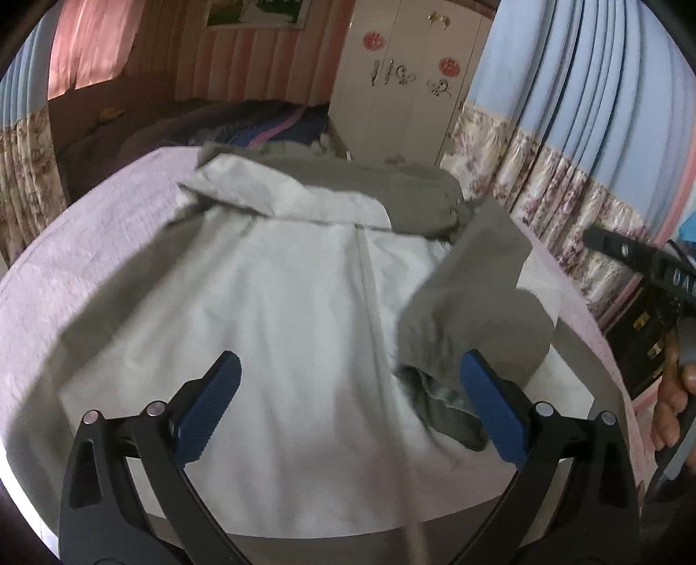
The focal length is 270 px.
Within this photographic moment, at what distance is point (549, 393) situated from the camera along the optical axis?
0.676ft

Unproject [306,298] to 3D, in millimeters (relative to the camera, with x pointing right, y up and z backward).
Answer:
(-36, -18, -233)

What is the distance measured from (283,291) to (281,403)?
10.4cm

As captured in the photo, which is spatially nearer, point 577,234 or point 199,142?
point 577,234

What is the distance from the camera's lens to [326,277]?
256 mm

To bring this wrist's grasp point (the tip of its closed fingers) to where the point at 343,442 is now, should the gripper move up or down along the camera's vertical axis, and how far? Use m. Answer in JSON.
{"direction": "down", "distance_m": 0.069}

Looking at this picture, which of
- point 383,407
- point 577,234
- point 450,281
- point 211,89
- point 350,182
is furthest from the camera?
point 211,89

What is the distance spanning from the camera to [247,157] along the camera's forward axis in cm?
37.5

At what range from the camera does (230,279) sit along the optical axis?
0.763 feet

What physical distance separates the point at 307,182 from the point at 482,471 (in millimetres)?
416

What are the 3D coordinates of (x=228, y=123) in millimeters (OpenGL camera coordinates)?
(-799, 1033, -1445)

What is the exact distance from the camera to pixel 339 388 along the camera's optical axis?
0.577 feet

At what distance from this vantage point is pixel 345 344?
0.20m

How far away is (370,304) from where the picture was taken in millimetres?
245

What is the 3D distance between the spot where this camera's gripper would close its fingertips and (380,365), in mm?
80

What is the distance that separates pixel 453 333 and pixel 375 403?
0.278 feet

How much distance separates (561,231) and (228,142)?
58.42 inches

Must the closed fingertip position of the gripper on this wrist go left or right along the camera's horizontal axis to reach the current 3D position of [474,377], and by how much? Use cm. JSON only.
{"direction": "right", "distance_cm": 5.0}

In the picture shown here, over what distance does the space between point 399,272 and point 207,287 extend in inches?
7.77

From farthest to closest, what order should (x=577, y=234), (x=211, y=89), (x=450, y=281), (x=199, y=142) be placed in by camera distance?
(x=211, y=89) → (x=199, y=142) → (x=577, y=234) → (x=450, y=281)

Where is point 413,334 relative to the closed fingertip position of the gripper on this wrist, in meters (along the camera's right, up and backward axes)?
(0.043, -0.003, -0.041)

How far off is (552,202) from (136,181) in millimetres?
1016

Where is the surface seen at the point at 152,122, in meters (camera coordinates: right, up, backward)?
(-1.517, 1.201, -1.390)

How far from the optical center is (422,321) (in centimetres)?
18.1

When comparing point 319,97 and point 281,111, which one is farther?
point 319,97

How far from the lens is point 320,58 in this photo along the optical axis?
2.24m

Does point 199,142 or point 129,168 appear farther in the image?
point 199,142
